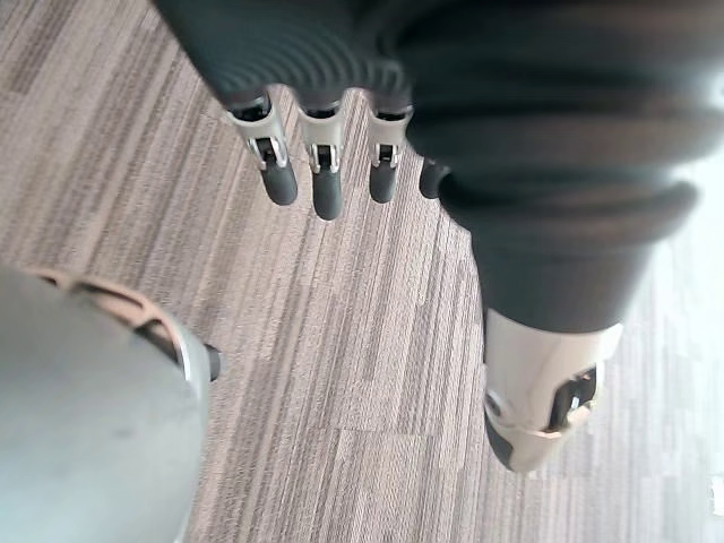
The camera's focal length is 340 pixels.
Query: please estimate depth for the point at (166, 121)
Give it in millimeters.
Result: roughly 544mm
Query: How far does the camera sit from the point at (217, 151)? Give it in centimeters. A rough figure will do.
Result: roughly 58cm
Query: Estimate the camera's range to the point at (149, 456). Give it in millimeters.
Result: roughly 127mm
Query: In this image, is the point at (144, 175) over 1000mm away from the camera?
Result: nope
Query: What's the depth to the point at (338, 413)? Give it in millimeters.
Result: roughly 639mm
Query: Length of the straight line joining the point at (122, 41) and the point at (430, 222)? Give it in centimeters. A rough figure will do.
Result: roughly 64cm
